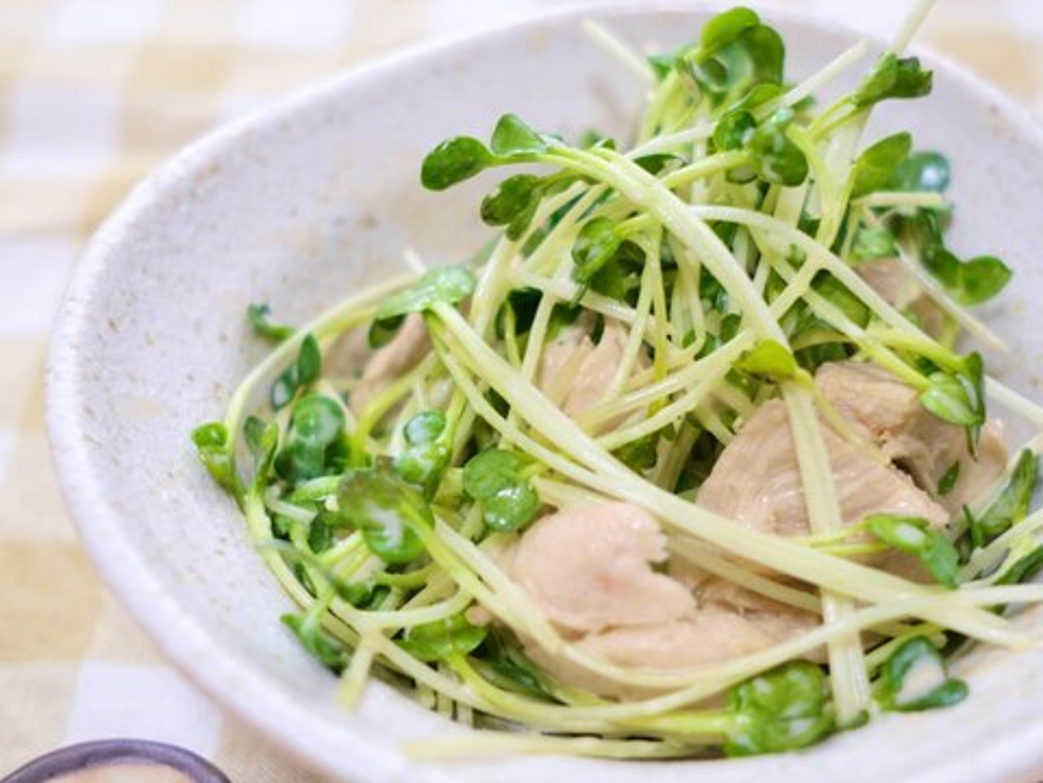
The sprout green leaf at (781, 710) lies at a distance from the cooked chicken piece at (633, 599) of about 2.2 centimeters.
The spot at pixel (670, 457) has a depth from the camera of 25.1 centimeters.
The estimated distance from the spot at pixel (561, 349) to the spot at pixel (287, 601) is 5.1 centimeters.
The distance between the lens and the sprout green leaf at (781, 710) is 21.7 centimeters.
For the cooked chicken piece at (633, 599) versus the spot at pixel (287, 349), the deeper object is the spot at pixel (287, 349).
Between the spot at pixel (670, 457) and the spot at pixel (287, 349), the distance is 6.5 centimeters.
